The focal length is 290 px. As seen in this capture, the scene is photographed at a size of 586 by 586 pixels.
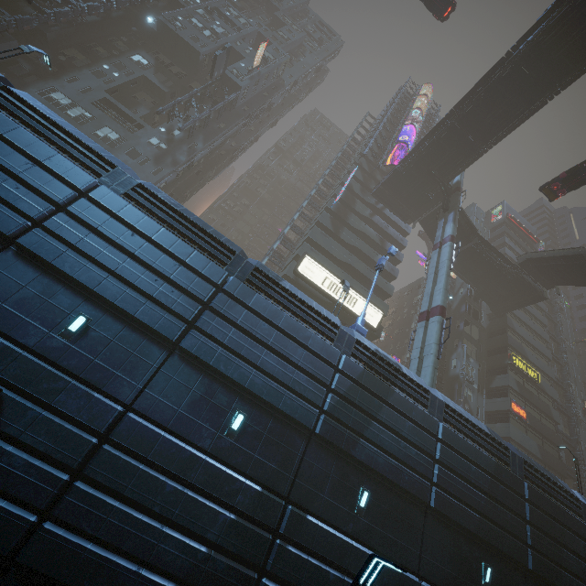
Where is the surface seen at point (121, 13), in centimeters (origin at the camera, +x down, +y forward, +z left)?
(-3267, 3422, 2005)

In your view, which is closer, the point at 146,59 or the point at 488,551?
the point at 488,551

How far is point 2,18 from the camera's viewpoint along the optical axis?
25672mm

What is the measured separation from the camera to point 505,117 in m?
27.7

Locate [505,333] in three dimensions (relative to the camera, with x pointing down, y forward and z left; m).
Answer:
(5.30, 38.12, -27.70)

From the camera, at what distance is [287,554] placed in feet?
29.8

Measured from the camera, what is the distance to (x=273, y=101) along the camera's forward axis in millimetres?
46094

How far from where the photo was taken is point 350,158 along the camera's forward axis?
4941 cm

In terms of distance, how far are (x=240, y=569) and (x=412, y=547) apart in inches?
271

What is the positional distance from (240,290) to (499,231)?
5687 cm

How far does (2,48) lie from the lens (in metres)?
26.1

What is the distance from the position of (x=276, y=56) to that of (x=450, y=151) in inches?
1177

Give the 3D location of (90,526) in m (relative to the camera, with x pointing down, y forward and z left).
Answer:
(5.90, 7.41, 5.13)

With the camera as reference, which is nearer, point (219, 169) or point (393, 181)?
point (393, 181)

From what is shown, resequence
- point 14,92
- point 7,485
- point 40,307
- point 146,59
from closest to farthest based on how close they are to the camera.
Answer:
point 7,485
point 40,307
point 14,92
point 146,59

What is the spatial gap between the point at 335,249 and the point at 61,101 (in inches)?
1195

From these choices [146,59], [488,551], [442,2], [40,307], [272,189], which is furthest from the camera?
[272,189]

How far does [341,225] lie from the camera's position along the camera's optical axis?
34.8 meters

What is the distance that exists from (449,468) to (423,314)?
12425 millimetres

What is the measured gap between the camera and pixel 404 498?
11805mm

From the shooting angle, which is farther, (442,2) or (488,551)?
(442,2)

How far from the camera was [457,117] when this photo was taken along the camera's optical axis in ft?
95.8

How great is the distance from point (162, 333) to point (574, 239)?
316 ft
